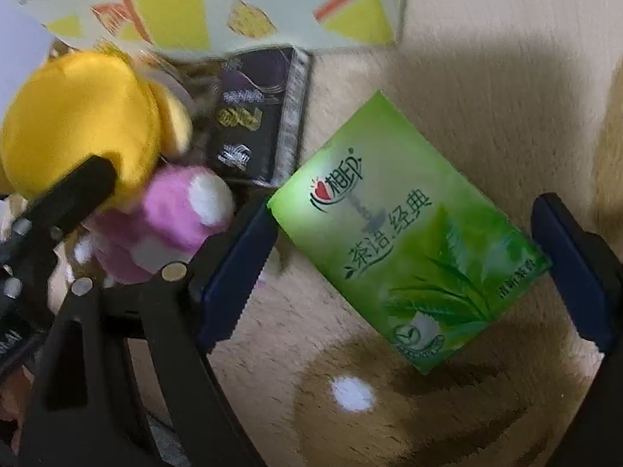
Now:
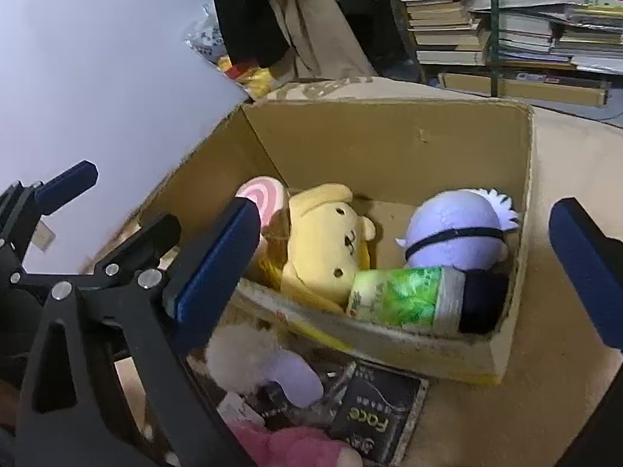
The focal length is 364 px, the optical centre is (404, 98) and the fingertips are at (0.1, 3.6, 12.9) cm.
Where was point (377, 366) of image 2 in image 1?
[245, 51]
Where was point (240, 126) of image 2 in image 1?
out of view
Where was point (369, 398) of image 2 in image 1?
[236, 89]
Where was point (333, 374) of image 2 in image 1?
[202, 89]
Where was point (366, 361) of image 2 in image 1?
[234, 52]
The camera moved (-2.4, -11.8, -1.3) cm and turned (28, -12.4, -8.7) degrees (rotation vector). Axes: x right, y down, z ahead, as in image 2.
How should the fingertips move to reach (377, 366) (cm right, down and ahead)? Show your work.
Same point in image 1: (245, 51)
Lens distortion: too large to triangulate
Estimated depth ≈ 17.9 cm
Right of the camera ≈ -1.7 cm
Down from the camera ≈ 16.5 cm
Offset = (right, down, depth) - fingertips = (-1.7, 16.5, 17.9) - (0.1, 3.6, 12.9) = (-1.8, 12.9, 5.0) cm
Between the fingers? no
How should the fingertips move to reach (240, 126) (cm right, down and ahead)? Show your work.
Same point in image 1: out of view, so can't triangulate
Estimated depth ≈ 29.7 cm
Right of the camera ≈ -14.5 cm
Down from the camera ≈ 2.4 cm
Offset = (right, down, depth) - fingertips = (-14.5, 2.4, 29.7) - (0.1, 3.6, 12.9) = (-14.6, -1.2, 16.8) cm
Between the fingers? no
